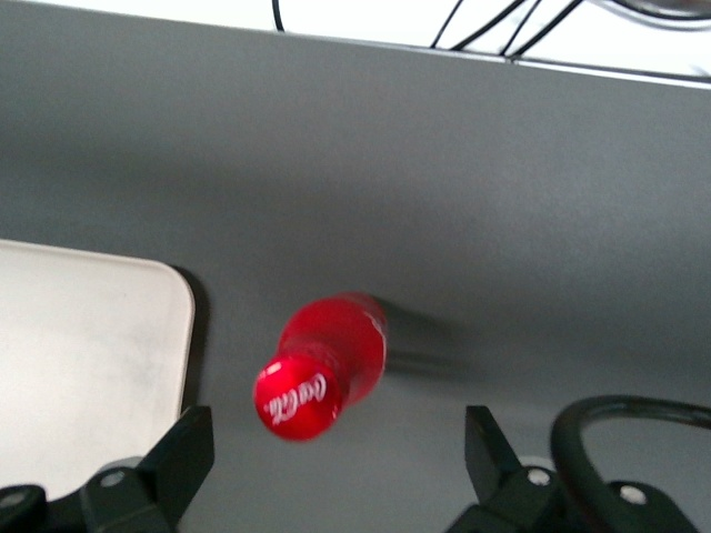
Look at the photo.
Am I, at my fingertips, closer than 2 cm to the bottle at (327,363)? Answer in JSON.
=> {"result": false}
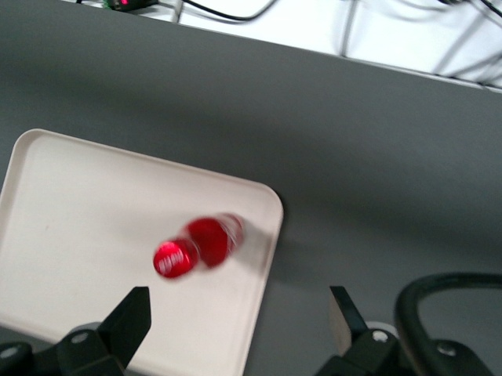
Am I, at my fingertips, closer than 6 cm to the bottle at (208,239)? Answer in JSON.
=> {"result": false}
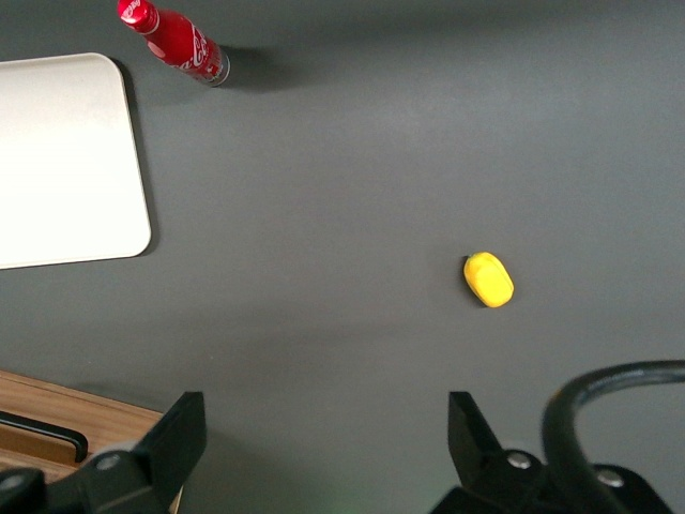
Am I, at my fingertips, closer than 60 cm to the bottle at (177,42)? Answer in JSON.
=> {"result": true}
